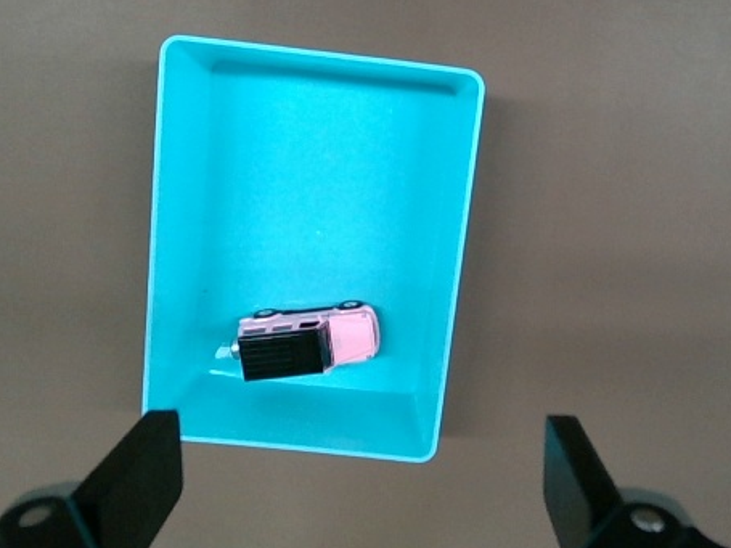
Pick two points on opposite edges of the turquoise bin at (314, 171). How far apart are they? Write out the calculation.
Physical size ≈ 24.2 cm
Opposite edges: (151, 234), (460, 268)
Apparent size = √((460 - 151)² + (268 - 234)²) = 311 px
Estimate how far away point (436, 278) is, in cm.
56.3
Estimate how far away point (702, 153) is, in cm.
57.9
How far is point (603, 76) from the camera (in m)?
0.566
